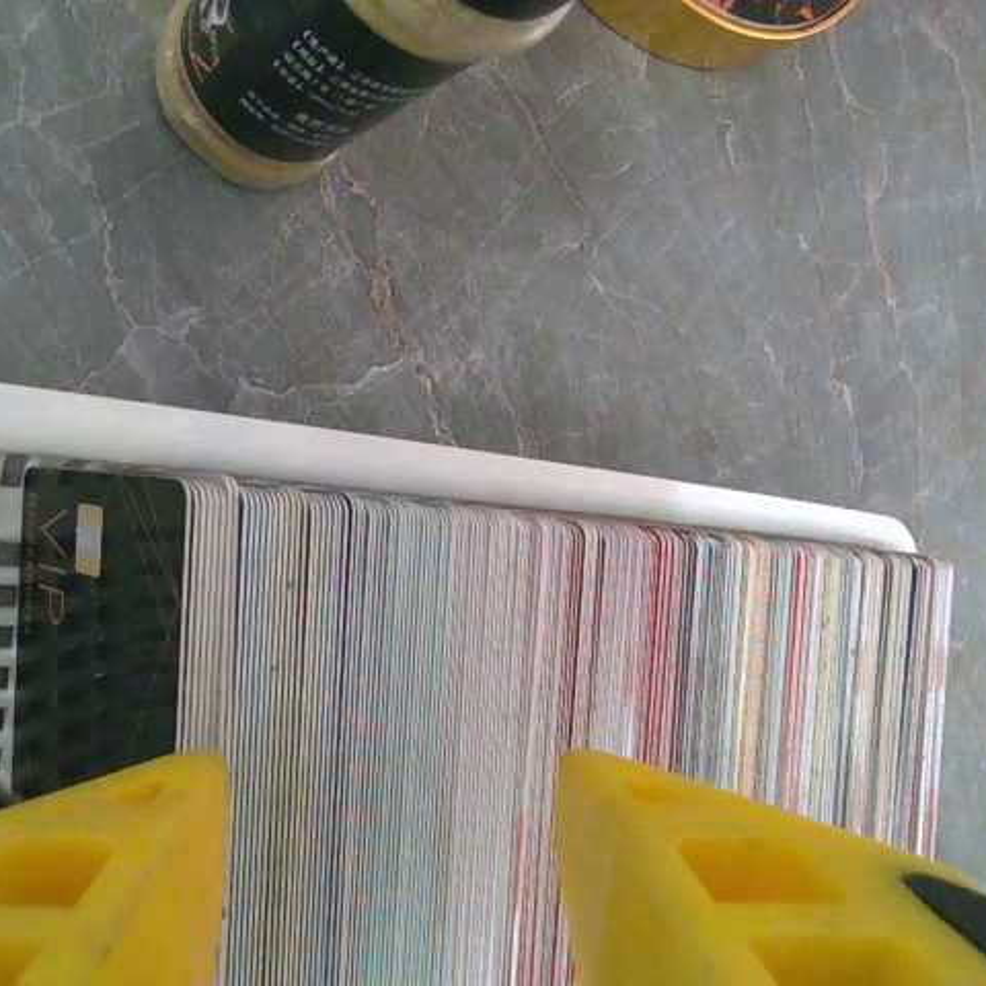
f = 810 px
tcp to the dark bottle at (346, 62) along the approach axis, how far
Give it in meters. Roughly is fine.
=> Measured along the approach axis, the fingertips are short of the dark bottle at (346, 62) by 0.06 m.
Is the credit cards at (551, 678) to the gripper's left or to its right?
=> To bring the tool in line with the credit cards at (551, 678), nudge it right.
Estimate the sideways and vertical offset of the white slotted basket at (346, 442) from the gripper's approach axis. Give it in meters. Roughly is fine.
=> To center the white slotted basket at (346, 442) on the tool axis, the gripper moves 0.01 m to the left and 0.02 m up.
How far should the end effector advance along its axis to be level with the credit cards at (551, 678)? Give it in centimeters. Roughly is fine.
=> The remaining forward travel before the fingers are even with the credit cards at (551, 678) is 4 cm.
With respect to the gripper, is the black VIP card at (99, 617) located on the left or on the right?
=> Relative to my fingers, the black VIP card at (99, 617) is on my left.
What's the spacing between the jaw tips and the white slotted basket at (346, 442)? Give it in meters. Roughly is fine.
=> The straight-line distance between the gripper tips and the white slotted basket at (346, 442) is 0.06 m.
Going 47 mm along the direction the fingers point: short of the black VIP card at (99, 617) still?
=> No
